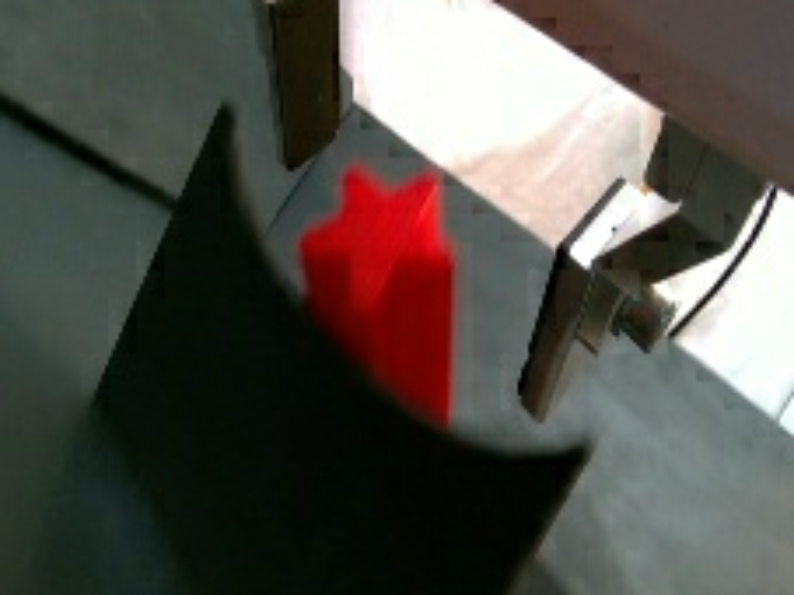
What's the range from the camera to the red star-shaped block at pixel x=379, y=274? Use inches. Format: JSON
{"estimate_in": 4.6}
